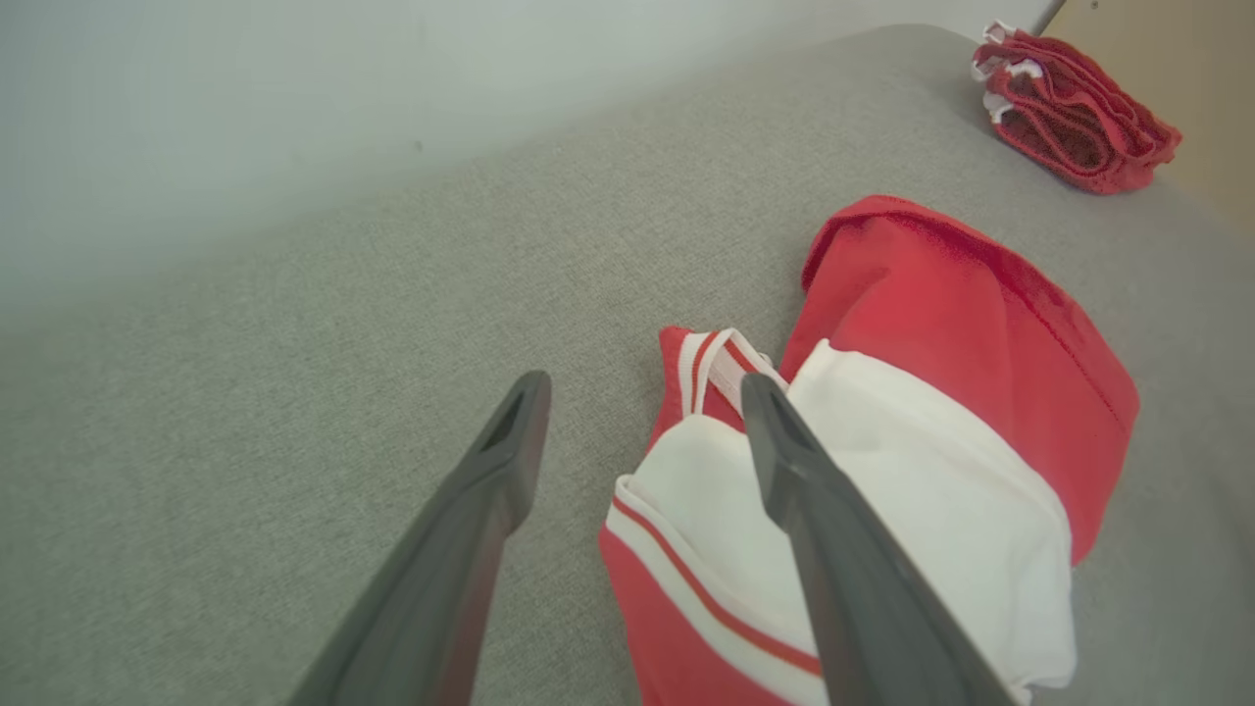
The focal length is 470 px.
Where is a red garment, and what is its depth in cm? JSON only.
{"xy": [929, 300], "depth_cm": 19.3}
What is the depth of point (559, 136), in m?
0.30
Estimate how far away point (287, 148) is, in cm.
34.0
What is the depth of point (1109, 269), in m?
0.29
